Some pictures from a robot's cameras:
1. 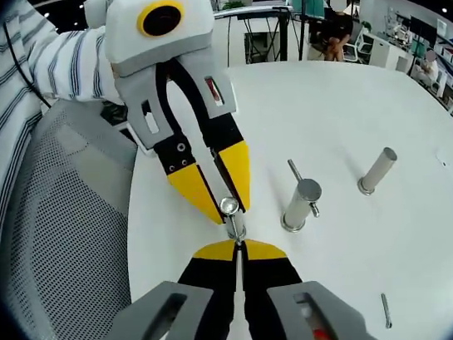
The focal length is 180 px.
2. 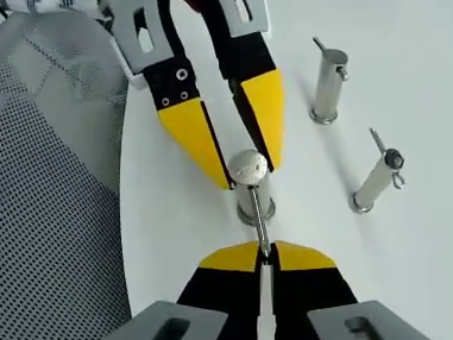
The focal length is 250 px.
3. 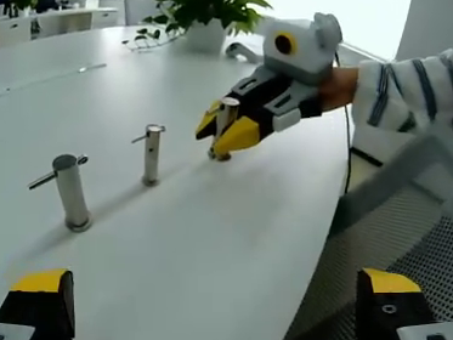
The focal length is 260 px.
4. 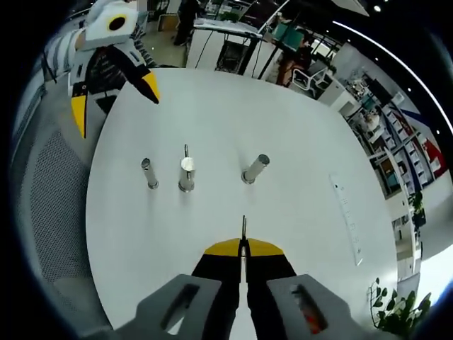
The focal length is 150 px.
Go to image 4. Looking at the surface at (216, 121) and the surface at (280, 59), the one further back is the surface at (280, 59).
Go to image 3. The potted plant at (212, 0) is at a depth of 72 cm.
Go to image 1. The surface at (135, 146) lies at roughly 27 cm from the camera.
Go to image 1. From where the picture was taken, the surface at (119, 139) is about 25 cm away.
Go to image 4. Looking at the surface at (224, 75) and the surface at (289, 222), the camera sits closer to the surface at (289, 222).
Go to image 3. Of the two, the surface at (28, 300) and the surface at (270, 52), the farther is the surface at (270, 52).
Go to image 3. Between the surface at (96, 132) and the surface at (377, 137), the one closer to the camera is the surface at (96, 132).
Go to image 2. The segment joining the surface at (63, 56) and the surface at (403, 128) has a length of 35 cm.
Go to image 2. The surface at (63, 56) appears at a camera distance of 21 cm.
